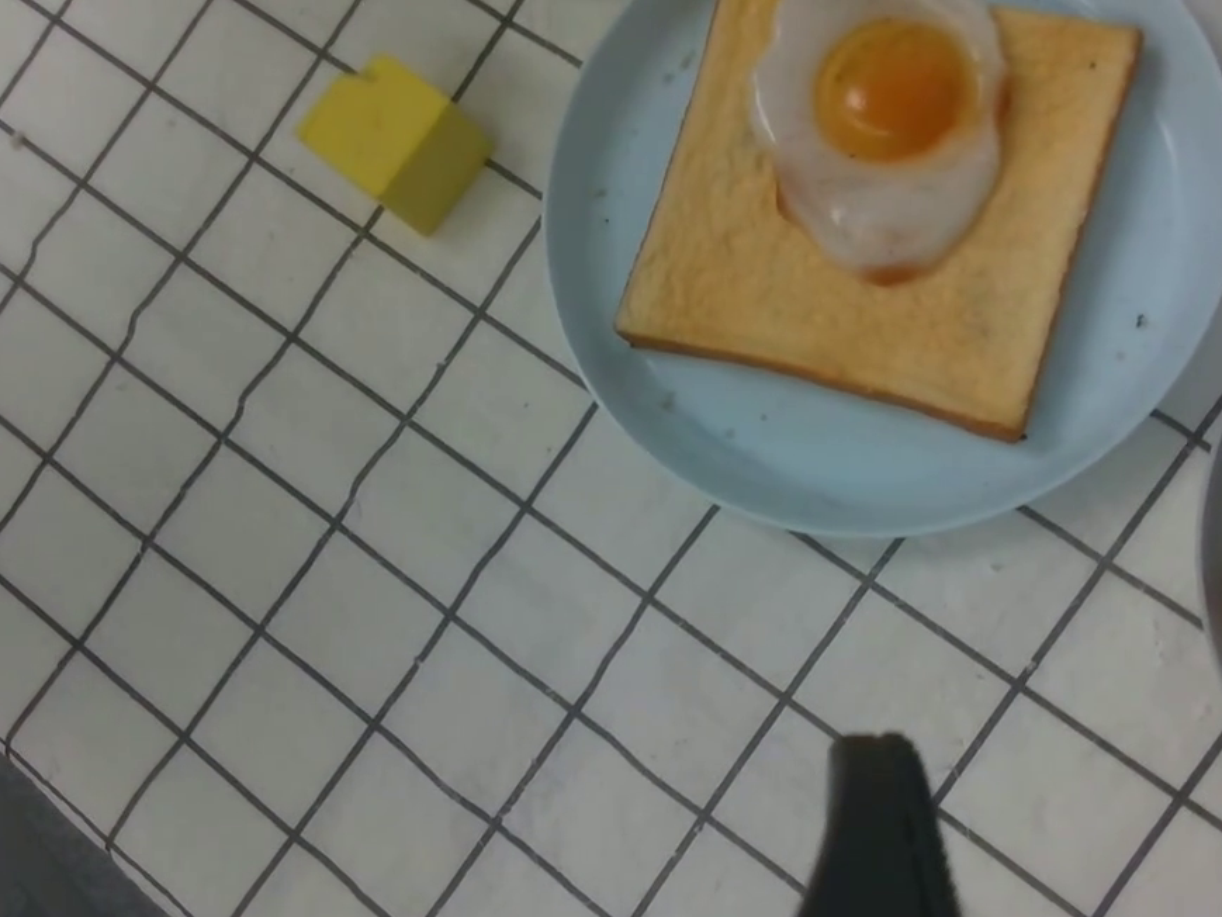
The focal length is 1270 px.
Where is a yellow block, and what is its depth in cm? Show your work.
Pixel: (387, 130)
Opposite edges: (360, 186), (435, 89)
Apparent size = sqrt((435 - 360)**2 + (186 - 89)**2) = 123 px
Real size ~ 3.5 cm
Depth = focal length * real size / apparent size = 1270 * 3.5 / 123 = 36.1 cm
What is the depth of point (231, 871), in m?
0.392
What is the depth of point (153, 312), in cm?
42.6
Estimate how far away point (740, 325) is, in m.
0.359
